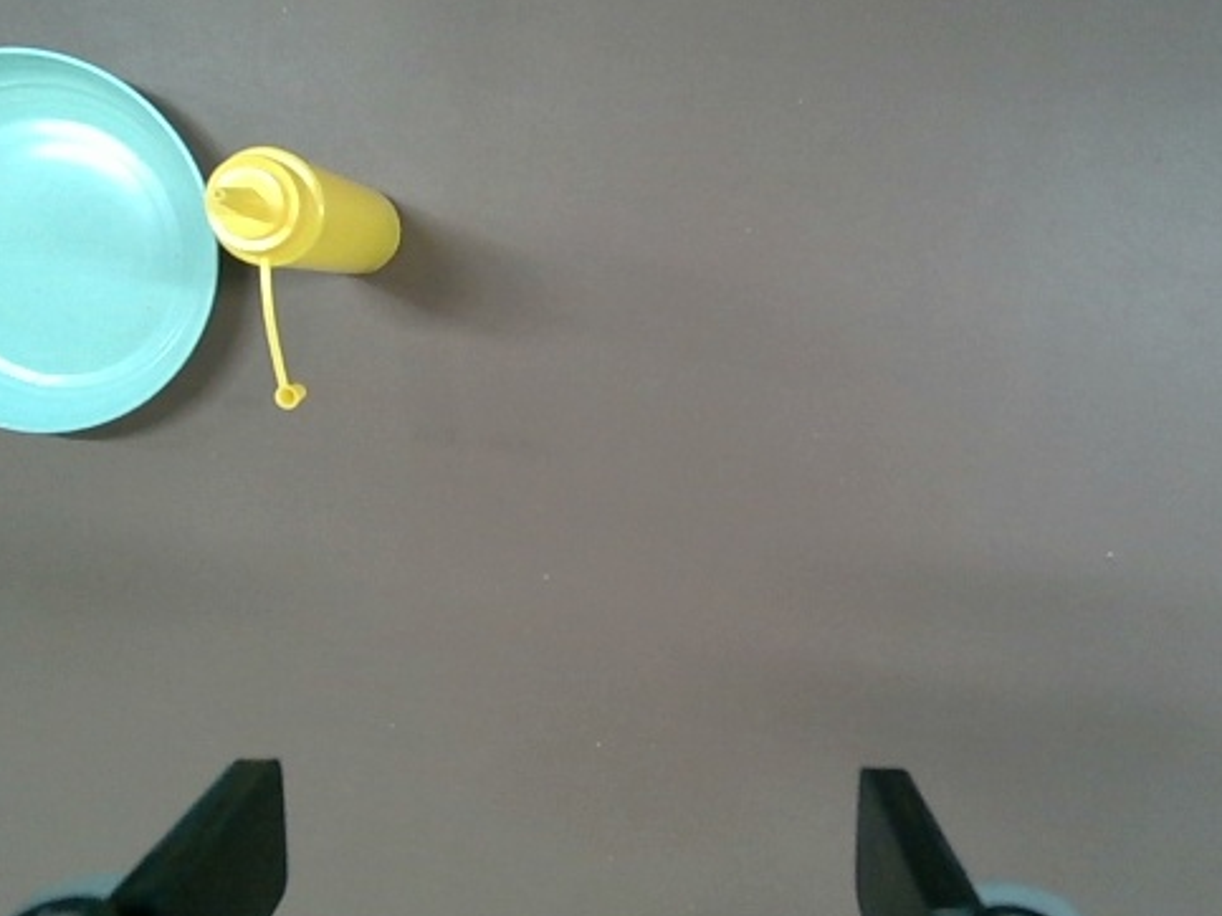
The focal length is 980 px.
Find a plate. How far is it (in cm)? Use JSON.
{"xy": [26, 244], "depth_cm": 52.8}
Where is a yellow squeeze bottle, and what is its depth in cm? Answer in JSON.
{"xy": [279, 211], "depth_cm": 38.2}
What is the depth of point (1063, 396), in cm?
53.5
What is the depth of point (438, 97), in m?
0.518
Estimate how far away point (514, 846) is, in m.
0.577
